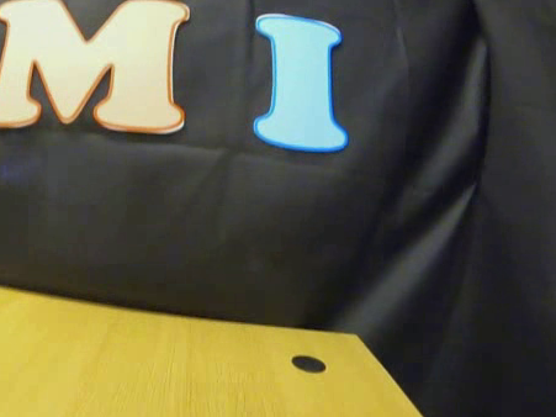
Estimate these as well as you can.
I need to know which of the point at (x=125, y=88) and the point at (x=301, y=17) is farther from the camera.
point at (x=301, y=17)

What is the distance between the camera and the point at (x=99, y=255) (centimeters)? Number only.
64.1

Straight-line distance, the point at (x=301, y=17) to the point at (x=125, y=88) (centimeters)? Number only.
40.4

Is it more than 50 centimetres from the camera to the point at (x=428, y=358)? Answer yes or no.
yes

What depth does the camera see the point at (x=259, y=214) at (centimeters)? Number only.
71.4

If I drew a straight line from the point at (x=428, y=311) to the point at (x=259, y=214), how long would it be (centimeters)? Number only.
48.6

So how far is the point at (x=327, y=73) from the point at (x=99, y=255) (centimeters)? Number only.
59.5

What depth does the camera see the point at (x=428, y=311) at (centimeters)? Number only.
85.4

